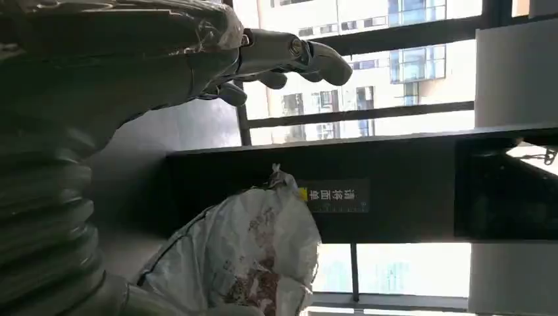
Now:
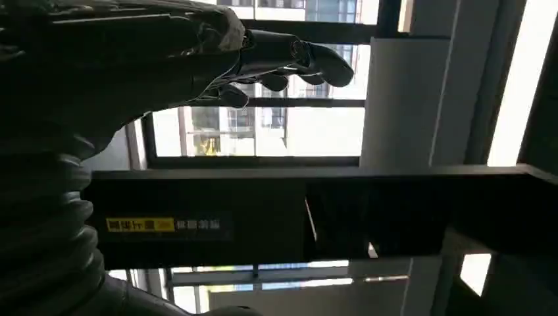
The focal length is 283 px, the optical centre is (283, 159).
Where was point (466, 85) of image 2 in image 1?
out of view
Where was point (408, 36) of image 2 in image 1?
[527, 20]
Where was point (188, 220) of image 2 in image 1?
[321, 190]
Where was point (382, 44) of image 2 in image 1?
[491, 35]
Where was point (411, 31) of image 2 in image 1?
[531, 12]
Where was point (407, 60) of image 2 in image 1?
[527, 48]
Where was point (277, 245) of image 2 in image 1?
[421, 219]
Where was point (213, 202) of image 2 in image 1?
[348, 169]
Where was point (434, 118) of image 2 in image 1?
out of view
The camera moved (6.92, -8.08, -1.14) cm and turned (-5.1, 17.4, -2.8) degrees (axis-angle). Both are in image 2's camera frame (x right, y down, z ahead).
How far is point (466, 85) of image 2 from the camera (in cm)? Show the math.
Same point in image 1: out of view, so can't triangulate
Depth by eye ≈ 219.5 cm
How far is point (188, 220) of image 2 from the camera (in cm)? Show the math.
Same point in image 1: (321, 190)
Lens distortion: small
Corrected for the turn = (321, 190) rotated by (5.1, -17.4, 2.8) degrees = (233, 164)
Parallax in y = 164 − 220 = -56 px
Pixels from centre = 164 − 159 = 5 px
Depth = (focal length × move down − pixels from centre × move ahead) ÷ parallax = (283 × (-8.08) − 5 × (-1.14)) ÷ (-56) = (-2286.64 − (-5.7)) ÷ (-56) = -2280.94 ÷ (-56) = 40.7 cm
